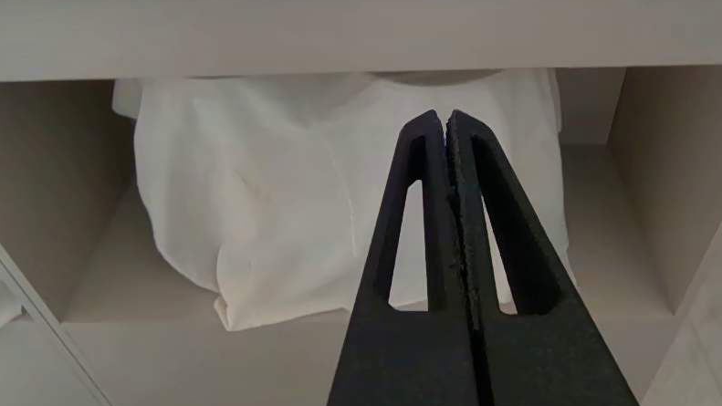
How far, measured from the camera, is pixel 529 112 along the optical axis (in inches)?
26.26

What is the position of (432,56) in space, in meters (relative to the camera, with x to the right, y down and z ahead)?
(0.060, -0.123, 0.488)

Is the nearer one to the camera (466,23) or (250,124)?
(466,23)

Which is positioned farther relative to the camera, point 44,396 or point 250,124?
point 44,396

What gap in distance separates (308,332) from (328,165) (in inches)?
9.63

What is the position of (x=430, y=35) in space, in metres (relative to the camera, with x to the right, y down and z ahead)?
(0.056, -0.137, 0.473)

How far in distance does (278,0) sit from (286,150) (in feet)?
0.853

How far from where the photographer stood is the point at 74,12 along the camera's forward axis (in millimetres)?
475

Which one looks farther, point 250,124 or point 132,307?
point 132,307

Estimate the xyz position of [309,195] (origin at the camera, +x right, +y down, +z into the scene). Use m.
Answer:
(-0.061, -0.010, 0.730)

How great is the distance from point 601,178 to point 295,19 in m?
0.633

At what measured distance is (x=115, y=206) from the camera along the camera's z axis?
3.128 feet

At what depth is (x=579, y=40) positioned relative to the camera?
469 millimetres

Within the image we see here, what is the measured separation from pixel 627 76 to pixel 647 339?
0.389 m

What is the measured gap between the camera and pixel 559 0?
0.441 m

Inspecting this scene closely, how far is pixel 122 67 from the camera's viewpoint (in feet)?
1.689

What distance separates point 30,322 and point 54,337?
0.126 ft

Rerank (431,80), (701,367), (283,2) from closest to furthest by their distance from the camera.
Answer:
(283,2) < (431,80) < (701,367)

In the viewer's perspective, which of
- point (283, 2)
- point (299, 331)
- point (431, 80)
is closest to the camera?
point (283, 2)

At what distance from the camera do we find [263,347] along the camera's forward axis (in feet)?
2.755

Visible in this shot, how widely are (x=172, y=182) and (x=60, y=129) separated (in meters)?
0.208

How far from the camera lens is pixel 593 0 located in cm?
44.0

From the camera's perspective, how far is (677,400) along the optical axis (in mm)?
1096
